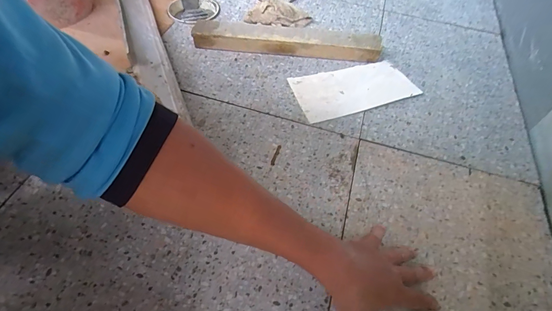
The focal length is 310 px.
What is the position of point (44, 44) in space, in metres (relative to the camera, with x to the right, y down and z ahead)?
(-0.144, -0.069, 0.190)

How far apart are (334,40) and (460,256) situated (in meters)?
0.504

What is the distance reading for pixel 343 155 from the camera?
0.553m

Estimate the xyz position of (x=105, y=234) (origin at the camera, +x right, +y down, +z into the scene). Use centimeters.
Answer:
(-24.5, 11.4, 44.1)

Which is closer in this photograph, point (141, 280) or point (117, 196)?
point (117, 196)

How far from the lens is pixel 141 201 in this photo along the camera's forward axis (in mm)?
256

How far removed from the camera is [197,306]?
1.292ft

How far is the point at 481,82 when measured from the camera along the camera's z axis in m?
0.706

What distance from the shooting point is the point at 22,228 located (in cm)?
43.7

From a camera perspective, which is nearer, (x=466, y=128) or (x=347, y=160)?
(x=347, y=160)

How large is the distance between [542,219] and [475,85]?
329 millimetres

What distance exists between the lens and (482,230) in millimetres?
481

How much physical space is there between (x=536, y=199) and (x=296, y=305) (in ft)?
1.479

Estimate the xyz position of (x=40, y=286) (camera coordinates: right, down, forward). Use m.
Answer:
(-0.305, 0.169, 0.397)

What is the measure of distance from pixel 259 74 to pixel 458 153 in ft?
1.388

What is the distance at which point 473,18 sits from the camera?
35.11 inches

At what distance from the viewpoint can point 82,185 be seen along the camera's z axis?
0.239 metres

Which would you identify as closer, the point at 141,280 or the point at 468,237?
the point at 141,280

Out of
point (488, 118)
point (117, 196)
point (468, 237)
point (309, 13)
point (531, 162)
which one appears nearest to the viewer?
point (117, 196)

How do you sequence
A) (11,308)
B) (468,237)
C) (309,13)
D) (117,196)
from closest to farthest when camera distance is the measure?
(117,196) < (11,308) < (468,237) < (309,13)

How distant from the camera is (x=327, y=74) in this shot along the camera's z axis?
67.7cm

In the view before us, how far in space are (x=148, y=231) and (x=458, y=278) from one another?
449 mm

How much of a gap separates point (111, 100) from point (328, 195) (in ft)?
1.187
